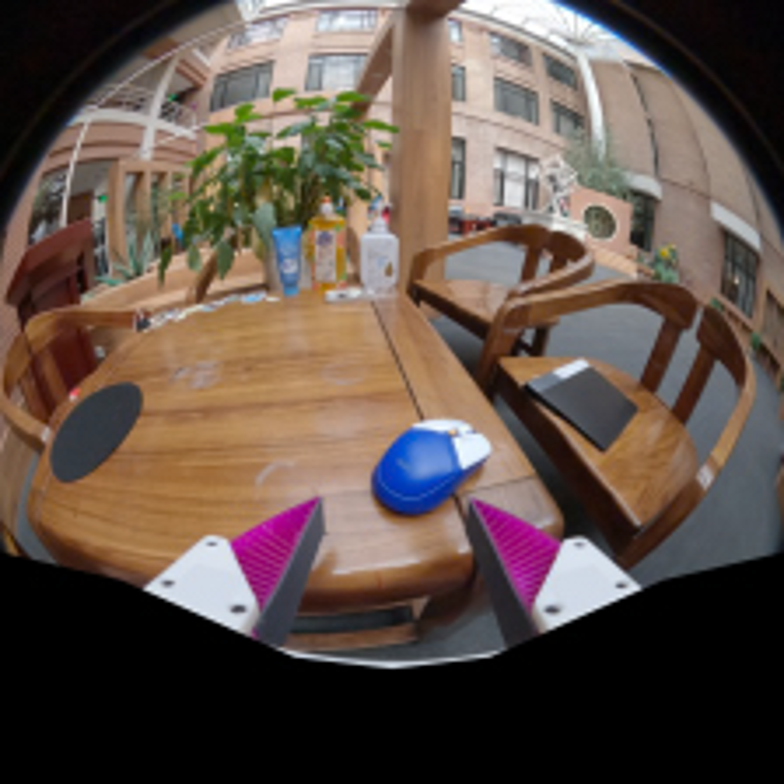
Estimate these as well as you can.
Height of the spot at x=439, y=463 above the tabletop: 3.1cm
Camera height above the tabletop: 20.5cm
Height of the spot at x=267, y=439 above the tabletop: 0.0cm
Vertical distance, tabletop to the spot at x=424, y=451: 3.5cm
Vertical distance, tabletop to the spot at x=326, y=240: 12.0cm
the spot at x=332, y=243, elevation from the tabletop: 11.2cm
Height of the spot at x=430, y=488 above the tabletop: 2.3cm
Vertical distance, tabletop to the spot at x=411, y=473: 3.0cm
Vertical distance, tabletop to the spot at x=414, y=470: 3.0cm
